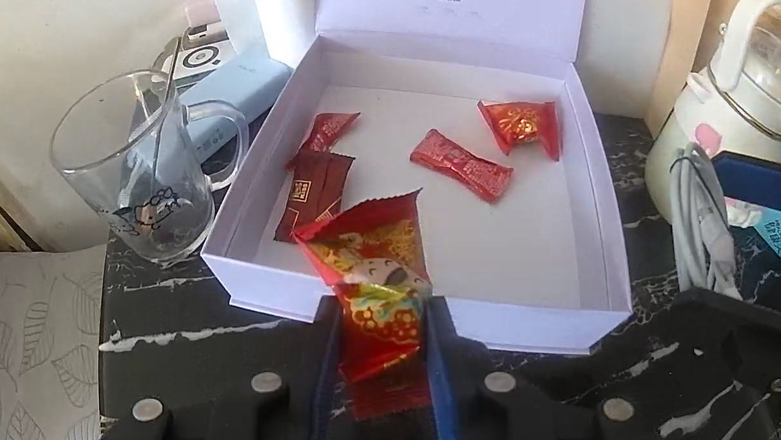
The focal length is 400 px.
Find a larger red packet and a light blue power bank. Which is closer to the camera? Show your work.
Larger red packet: at (369, 251), depth: about 11.9 cm
Light blue power bank: at (251, 80), depth: about 32.5 cm
Comparison: 11.9 < 32.5
Answer: larger red packet
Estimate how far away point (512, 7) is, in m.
0.28
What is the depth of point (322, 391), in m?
0.08
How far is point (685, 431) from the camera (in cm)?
16.1
